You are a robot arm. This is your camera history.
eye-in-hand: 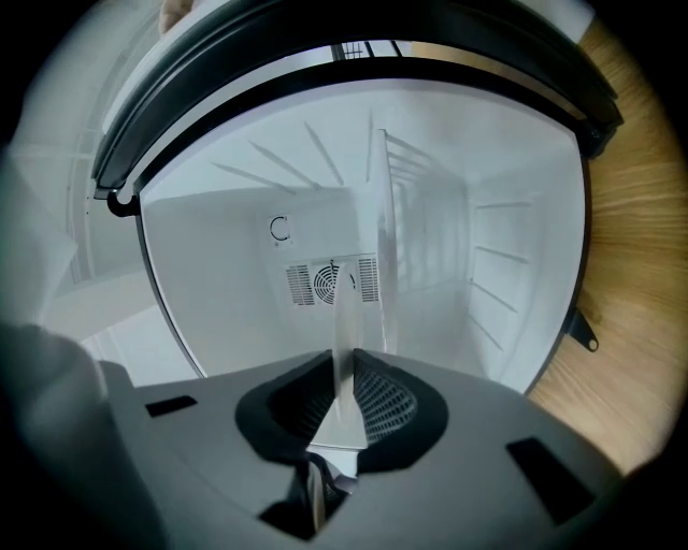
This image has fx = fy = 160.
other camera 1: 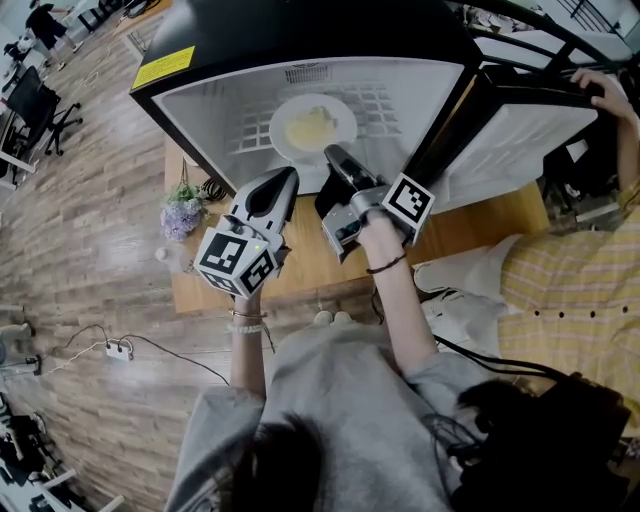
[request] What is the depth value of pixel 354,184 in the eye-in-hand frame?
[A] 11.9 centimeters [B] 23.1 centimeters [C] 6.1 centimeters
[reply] B
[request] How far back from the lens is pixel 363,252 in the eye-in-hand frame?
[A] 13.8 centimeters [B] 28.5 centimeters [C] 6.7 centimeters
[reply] B
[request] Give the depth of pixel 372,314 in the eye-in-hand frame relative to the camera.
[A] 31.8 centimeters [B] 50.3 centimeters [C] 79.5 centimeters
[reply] A
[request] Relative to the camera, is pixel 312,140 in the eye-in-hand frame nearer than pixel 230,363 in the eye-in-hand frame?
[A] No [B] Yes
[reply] B
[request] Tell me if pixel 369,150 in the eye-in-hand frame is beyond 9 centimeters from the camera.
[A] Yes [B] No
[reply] A
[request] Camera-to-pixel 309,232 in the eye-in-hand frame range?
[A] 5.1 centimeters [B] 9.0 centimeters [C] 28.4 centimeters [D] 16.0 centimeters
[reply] C
